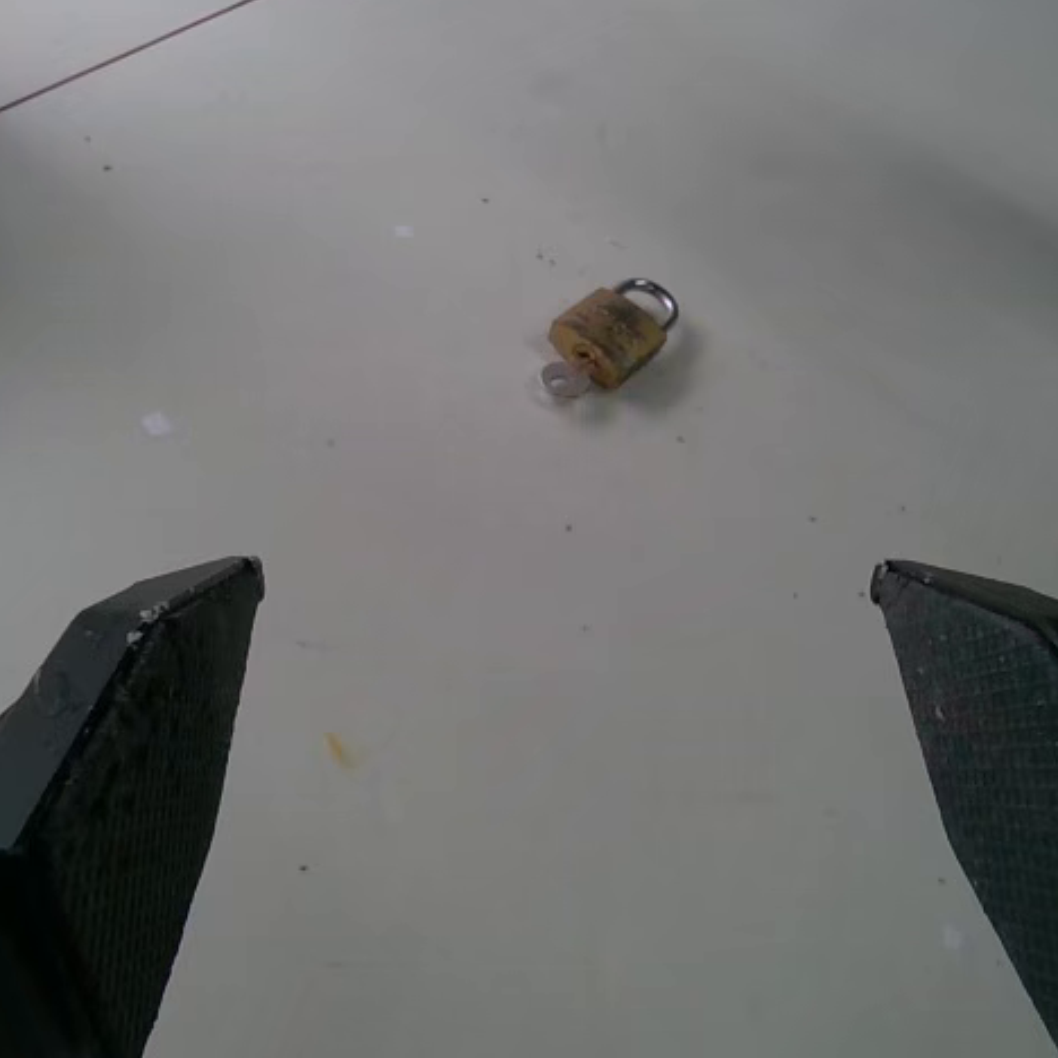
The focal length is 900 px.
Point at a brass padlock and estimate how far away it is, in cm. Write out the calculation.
Position in the image: (609, 335)
Edges: (577, 304), (634, 371)
Apparent size = sqrt((634 - 577)**2 + (371 - 304)**2) = 88 px
Real size ~ 2.5 cm
Distance from the camera = focal length * real size / apparent size = 900 * 2.5 / 88 = 25.6 cm
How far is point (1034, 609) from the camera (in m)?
0.08
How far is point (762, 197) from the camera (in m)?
0.30
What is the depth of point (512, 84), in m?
0.31
